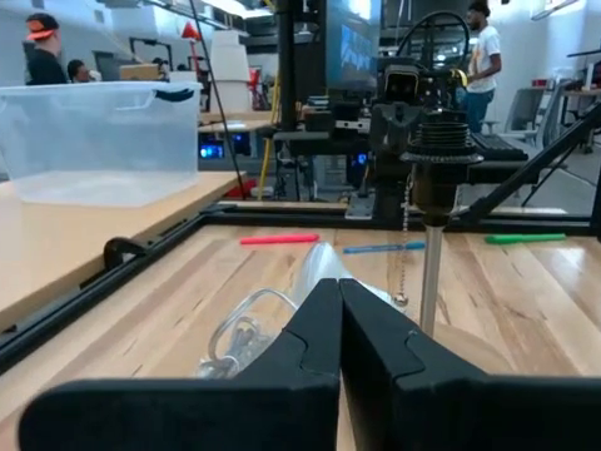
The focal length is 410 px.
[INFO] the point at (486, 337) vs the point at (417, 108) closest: point at (486, 337)
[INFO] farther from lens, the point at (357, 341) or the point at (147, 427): point at (357, 341)
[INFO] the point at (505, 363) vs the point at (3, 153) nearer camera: point at (505, 363)
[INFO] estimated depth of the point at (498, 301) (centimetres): 46.9
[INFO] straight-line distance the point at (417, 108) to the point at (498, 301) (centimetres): 28.8
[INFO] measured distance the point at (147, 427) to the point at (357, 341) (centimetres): 5.0
